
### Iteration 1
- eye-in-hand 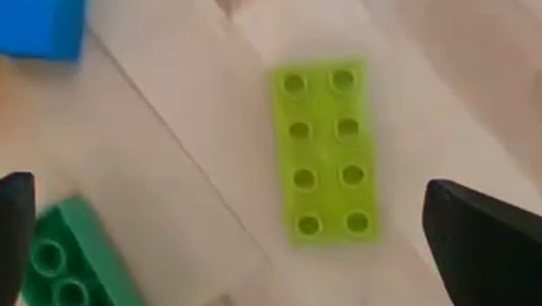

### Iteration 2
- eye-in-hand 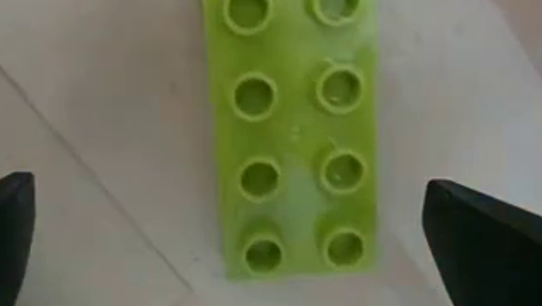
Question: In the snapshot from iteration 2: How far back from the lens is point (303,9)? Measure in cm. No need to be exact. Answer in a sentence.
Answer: It's roughly 10 cm from the lens.

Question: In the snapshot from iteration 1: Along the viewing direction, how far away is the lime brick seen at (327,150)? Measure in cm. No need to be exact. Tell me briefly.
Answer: Roughly 19 cm.

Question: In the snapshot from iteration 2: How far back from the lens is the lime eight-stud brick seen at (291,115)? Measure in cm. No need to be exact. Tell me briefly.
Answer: Approximately 11 cm.

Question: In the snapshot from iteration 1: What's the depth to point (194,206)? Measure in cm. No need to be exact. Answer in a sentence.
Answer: It's roughly 21 cm from the lens.

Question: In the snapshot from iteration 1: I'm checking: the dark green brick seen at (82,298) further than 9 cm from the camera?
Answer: yes

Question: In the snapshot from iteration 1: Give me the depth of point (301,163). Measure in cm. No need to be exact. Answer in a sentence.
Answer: It's roughly 20 cm from the lens.

